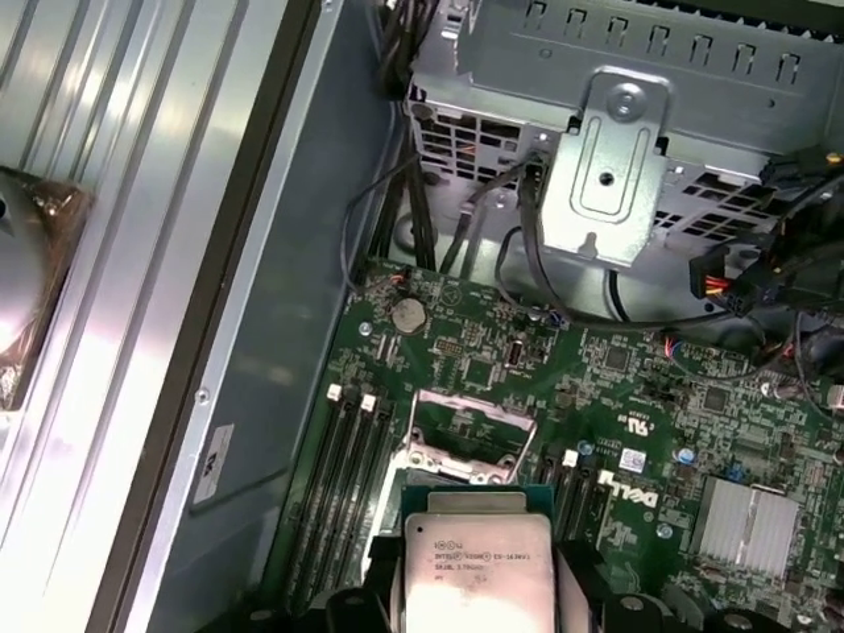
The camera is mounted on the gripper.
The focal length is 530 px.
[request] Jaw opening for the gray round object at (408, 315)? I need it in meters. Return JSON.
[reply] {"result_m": 0.021}
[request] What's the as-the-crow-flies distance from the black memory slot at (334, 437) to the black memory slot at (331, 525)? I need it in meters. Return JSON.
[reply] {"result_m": 0.051}
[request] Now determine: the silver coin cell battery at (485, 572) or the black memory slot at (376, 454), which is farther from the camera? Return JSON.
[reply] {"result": "black memory slot"}
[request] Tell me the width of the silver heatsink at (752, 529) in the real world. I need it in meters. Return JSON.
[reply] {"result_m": 0.052}
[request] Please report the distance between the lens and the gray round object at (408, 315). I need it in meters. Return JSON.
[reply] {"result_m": 0.309}
